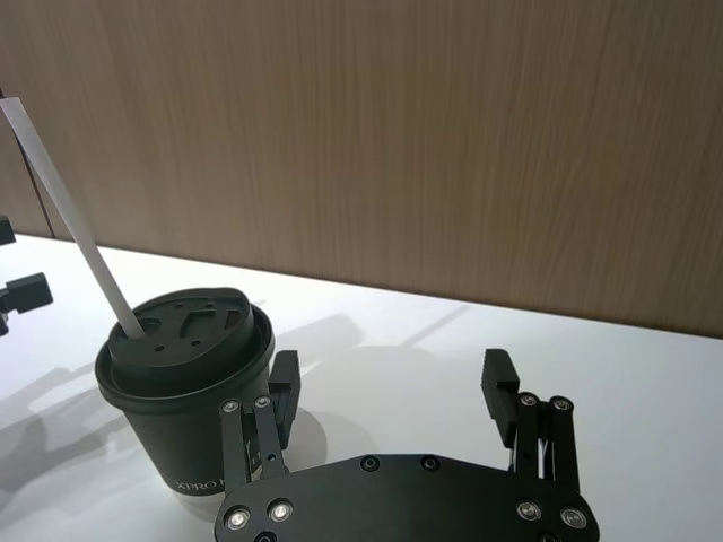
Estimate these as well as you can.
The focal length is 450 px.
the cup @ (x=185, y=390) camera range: 0.204 meters
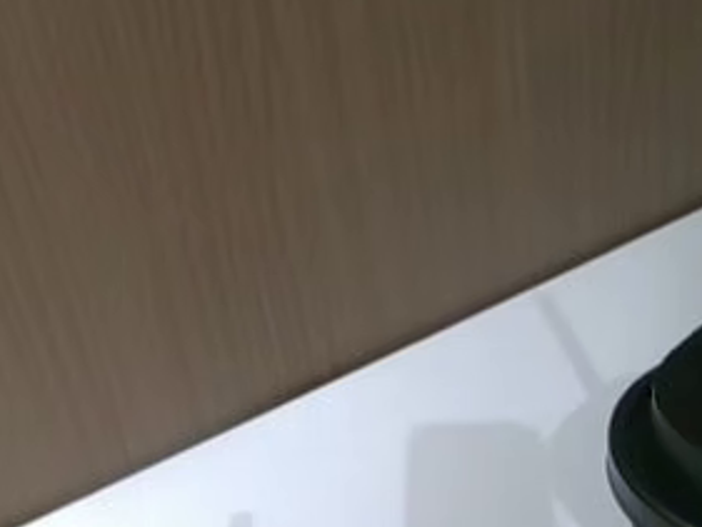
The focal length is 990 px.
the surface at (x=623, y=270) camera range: 0.516 meters
